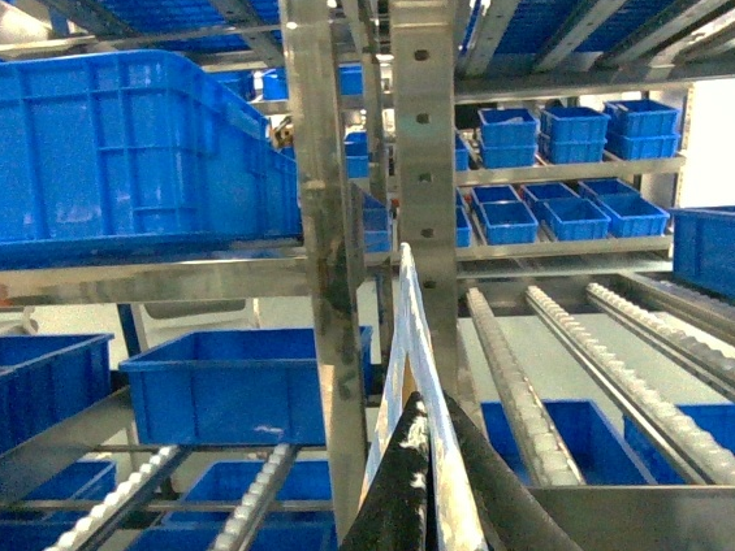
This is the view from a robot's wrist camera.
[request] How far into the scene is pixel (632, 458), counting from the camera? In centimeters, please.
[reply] About 111.8 centimeters from the camera.
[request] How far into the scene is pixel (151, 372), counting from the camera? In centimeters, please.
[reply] About 101.5 centimeters from the camera.
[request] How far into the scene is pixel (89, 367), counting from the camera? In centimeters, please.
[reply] About 124.6 centimeters from the camera.
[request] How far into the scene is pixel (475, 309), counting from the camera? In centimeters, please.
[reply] About 106.2 centimeters from the camera.
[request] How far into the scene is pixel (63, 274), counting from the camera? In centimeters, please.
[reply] About 48.3 centimeters from the camera.
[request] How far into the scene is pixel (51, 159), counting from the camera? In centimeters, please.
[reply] About 47.5 centimeters from the camera.
